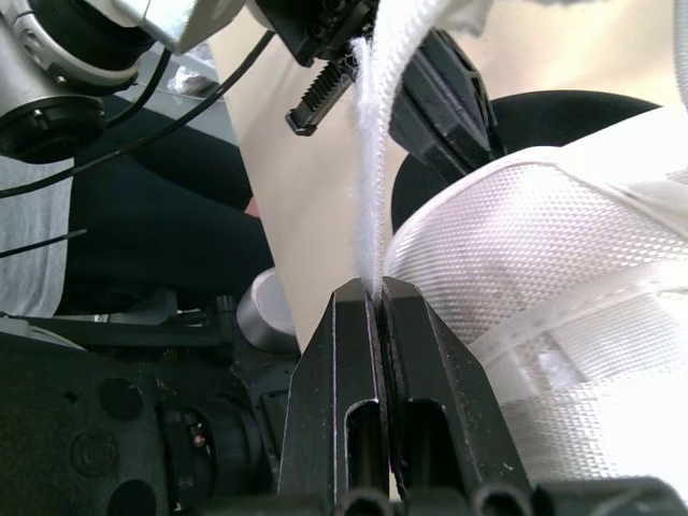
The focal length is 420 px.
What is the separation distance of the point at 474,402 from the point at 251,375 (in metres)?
0.329

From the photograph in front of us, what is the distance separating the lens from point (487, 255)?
3.96 inches

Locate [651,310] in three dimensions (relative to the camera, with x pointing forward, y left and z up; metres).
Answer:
(0.078, -0.057, -0.009)

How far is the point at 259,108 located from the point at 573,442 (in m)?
0.257

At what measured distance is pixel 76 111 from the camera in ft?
0.728

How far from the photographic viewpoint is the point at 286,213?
23.5cm

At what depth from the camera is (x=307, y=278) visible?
21.2 cm

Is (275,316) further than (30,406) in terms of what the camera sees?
Yes

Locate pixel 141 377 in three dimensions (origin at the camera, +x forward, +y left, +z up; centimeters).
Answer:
(28.2, 13.8, -7.9)

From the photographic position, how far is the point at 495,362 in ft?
0.300

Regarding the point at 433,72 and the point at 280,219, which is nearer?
the point at 433,72

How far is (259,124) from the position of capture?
0.269 meters

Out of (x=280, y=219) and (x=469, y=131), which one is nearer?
(x=469, y=131)

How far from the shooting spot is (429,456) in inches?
2.42

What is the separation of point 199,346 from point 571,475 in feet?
1.625

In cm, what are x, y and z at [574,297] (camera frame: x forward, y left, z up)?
(8.6, -4.7, -0.7)

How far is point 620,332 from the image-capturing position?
7.9cm

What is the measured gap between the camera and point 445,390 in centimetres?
6.2

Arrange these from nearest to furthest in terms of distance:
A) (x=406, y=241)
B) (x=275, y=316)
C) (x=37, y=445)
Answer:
1. (x=406, y=241)
2. (x=37, y=445)
3. (x=275, y=316)

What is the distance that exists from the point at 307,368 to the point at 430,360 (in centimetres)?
2.0

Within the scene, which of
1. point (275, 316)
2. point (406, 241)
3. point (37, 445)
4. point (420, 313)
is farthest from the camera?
point (275, 316)

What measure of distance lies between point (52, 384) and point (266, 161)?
0.172 meters

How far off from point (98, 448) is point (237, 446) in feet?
0.325
